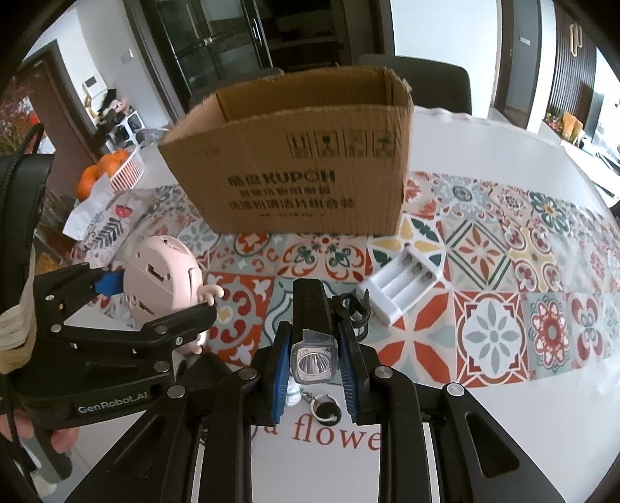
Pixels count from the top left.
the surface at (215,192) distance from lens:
22.7 cm.
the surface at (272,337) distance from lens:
21.5 cm.
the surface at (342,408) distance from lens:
17.1 cm.
